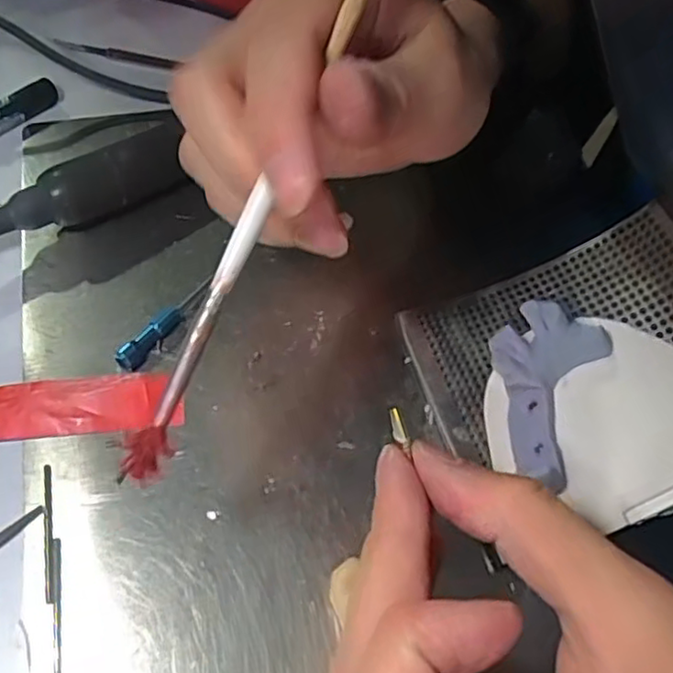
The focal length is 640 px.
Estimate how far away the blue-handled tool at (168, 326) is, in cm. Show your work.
Edges: (118, 369), (211, 281)
True size across the line of sight ≈ 5.2 cm
Size in pixels = √((211 − 118)² + (369 − 281)²) = 128 px
Depth = focal length × true size ÷ size in pixels = 640 × 5.2 ÷ 128 = 26.0 cm
